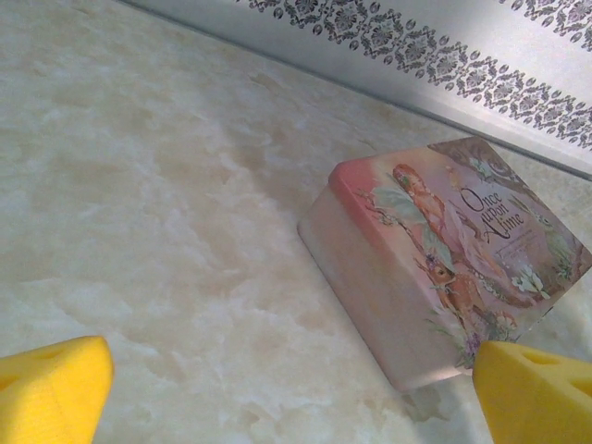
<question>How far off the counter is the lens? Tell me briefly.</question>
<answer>The camera is 10.2 inches above the counter.</answer>
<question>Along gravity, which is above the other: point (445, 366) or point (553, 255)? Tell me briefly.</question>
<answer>Of point (445, 366) and point (553, 255), point (553, 255) is higher.</answer>
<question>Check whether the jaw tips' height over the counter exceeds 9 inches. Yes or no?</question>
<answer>no</answer>
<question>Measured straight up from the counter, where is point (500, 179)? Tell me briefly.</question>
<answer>Point (500, 179) is 3.4 inches above the counter.</answer>
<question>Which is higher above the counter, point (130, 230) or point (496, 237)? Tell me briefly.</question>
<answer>Of point (130, 230) and point (496, 237), point (496, 237) is higher.</answer>
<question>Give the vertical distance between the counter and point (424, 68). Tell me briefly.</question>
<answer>Point (424, 68) is 2.0 inches above the counter.</answer>
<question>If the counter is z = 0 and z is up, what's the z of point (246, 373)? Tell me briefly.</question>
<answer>Measured up from the counter, point (246, 373) is at 0.0 inches.</answer>
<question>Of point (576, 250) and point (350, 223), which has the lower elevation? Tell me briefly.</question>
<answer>Of point (576, 250) and point (350, 223), point (350, 223) is lower.</answer>
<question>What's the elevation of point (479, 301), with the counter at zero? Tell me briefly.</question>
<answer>Measured up from the counter, point (479, 301) is at 3.3 inches.</answer>
